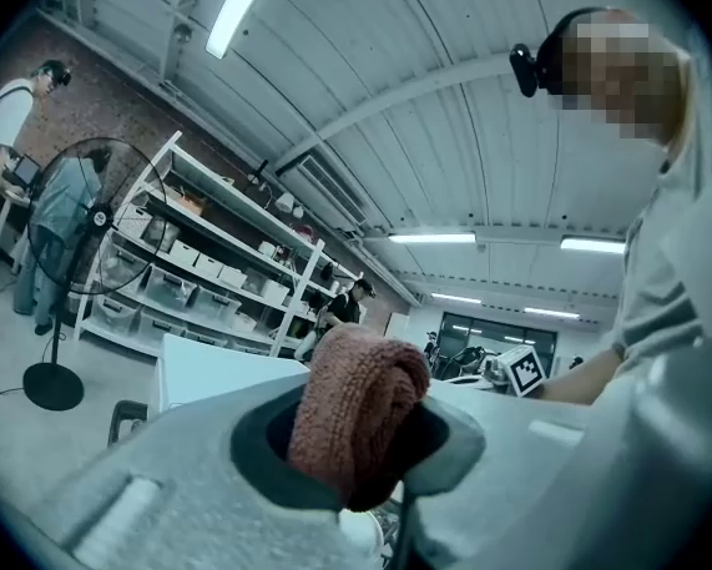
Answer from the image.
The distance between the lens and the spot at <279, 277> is 260.5cm.
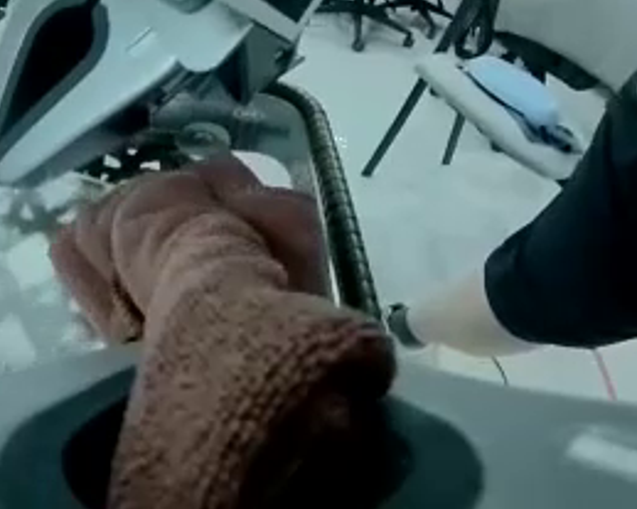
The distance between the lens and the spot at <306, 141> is 21.4cm.
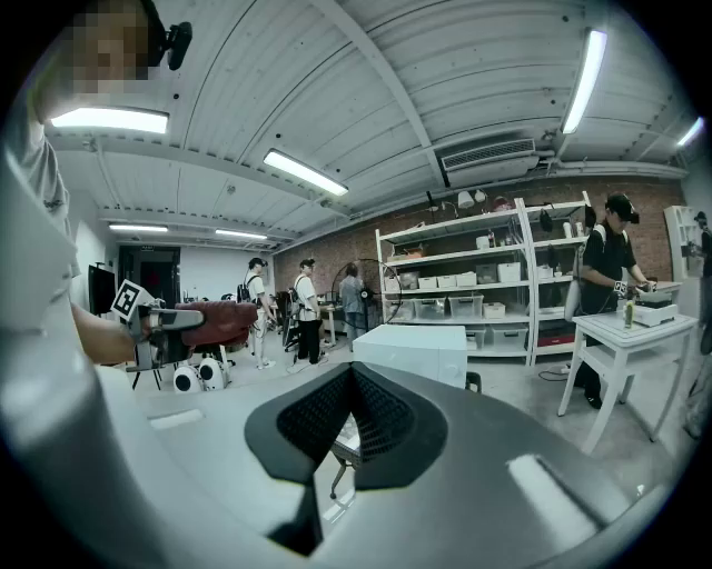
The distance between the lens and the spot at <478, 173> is 184.2cm.
